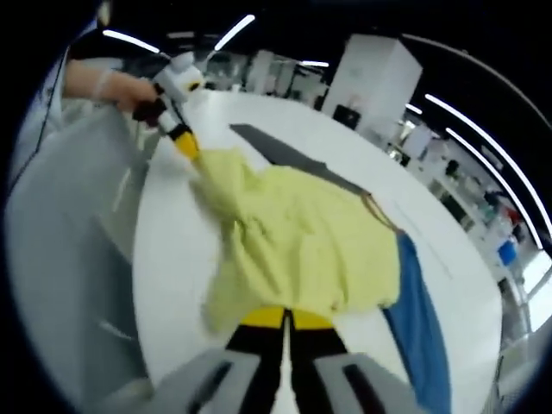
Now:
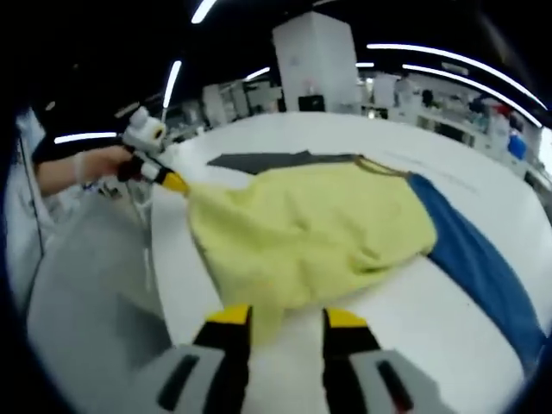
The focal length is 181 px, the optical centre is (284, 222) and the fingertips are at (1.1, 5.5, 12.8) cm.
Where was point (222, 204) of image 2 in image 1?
[229, 179]
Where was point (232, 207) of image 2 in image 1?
[239, 187]
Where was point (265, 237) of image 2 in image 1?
[260, 233]
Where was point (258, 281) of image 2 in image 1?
[239, 269]
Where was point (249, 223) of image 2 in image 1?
[250, 213]
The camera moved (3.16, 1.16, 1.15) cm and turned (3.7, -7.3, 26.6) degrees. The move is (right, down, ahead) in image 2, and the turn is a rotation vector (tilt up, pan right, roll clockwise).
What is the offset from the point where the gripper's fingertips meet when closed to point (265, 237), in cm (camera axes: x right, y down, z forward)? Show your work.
Same point in image 1: (260, 233)
Lens distortion: small
With the camera's turn undone = (260, 233) rotated by (-3.7, 7.3, -26.6) degrees = (292, 249)
Disparity in x = 292 - 265 = 27 px
Pixels from centre = 292 - 284 = 8 px
Depth = (focal length · move right - pixels from centre · move ahead) / disparity = (181 · 3.16 - 8 · 1.15) / 27 = (571.96 - 9.2) / 27 = 562.76 / 27 = 20.8 cm
Right of the camera = (x - centre x) · depth / focal length = (265 - 284) · 20.8 / 181 = -2.2 cm
Down from the camera = (y - centre y) · depth / focal length = (237 - 222) · 20.8 / 181 = 1.7 cm
From the fingertips = (right, down, depth) - fingertips = (-2.2, 1.7, 20.8) - (1.1, 5.5, 12.8) = (-3.3, -3.8, 8.0) cm
Between the fingers? no
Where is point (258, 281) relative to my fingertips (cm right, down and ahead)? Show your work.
Same point in image 1: (239, 269)
Lens distortion: small
With the camera's turn undone = (239, 269) rotated by (-3.7, 7.3, -26.6) degrees = (290, 291)
Disparity in x = 290 - 258 = 32 px
Pixels from centre = 290 - 284 = 6 px
Depth = (focal length · move right - pixels from centre · move ahead) / disparity = (181 · 3.16 - 6 · 1.15) / 32 = (571.96 - 6.9) / 32 = 565.06 / 32 = 17.7 cm
Right of the camera ≈ -2.6 cm
Down from the camera ≈ 6.1 cm
From the fingertips = (right, down, depth) - fingertips = (-2.6, 6.1, 17.7) - (1.1, 5.5, 12.8) = (-3.7, 0.6, 4.9) cm
Between the fingers? no
